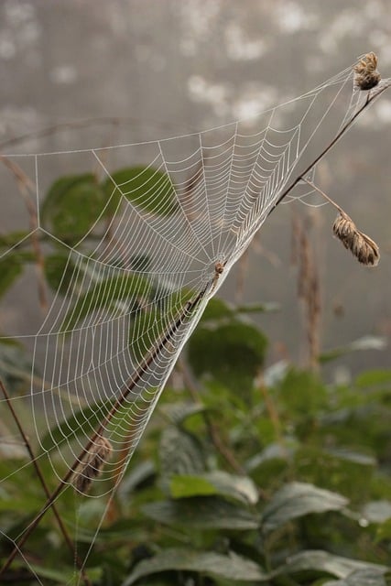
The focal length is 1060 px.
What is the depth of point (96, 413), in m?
0.626
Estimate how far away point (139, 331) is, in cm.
65.1
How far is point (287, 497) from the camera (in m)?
0.589
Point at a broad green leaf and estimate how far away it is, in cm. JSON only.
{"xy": [199, 565], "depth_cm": 52.2}
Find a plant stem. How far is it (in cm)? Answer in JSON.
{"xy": [324, 196], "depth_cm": 43.8}
